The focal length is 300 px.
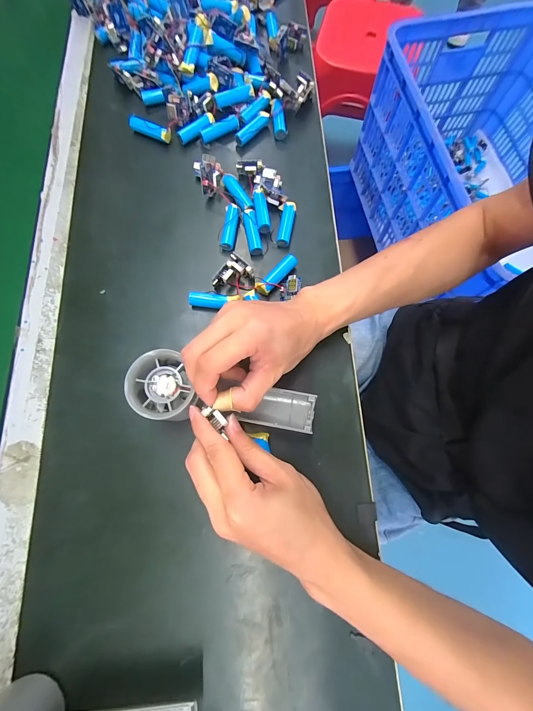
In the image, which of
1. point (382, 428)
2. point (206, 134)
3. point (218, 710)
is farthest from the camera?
point (382, 428)

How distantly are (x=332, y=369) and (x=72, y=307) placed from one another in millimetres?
282

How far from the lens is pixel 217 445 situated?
8.47 inches

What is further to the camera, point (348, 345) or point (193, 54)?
point (193, 54)

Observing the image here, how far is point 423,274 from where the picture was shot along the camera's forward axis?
0.302m

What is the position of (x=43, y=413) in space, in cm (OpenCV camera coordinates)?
(-21.7, 5.7, 29.1)

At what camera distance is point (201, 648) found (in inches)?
9.79

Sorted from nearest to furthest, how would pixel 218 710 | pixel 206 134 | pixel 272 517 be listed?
pixel 272 517
pixel 218 710
pixel 206 134

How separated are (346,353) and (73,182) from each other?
379mm

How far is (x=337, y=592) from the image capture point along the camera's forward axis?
8.25 inches

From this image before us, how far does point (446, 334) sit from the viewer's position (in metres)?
0.386

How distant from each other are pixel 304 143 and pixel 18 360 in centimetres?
41.3

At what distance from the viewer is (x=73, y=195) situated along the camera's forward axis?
35.7cm

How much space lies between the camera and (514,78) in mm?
706

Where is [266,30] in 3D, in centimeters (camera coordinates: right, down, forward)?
(0.0, -45.2, 41.6)

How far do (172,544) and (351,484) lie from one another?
0.551 ft

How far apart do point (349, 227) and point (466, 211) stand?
0.799 m

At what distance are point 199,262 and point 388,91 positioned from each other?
60.7 cm

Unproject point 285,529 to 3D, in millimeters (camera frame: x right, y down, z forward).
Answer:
(12, 114, 196)

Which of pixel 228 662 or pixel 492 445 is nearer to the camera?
pixel 228 662

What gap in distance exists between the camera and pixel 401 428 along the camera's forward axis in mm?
396

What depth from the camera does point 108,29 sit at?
1.296 feet

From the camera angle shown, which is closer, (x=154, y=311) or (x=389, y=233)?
(x=154, y=311)
